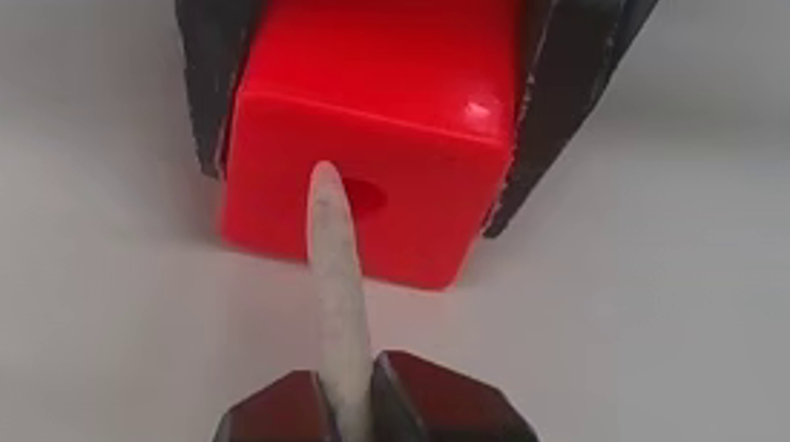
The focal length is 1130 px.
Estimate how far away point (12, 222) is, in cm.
13.7
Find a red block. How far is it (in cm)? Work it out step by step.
Pixel: (372, 101)
Edges: (242, 76), (514, 134)
Apparent span = √((514 − 242)² + (134 − 76)²) = 278 px
Real span ≈ 2.8 cm
Distance = focal length × real span ÷ apparent span = 1130 × 2.8 ÷ 278 = 11.4 cm
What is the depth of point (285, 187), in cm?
12.5
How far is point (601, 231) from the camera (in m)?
0.139
